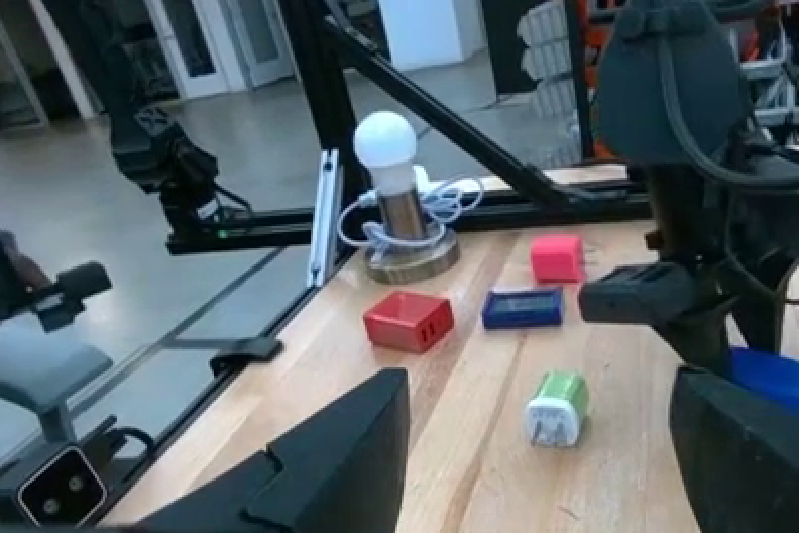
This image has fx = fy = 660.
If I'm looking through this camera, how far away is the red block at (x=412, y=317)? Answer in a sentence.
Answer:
The camera is 50 cm from the red block at (x=412, y=317).
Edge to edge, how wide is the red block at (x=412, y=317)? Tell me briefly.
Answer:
7 cm wide.
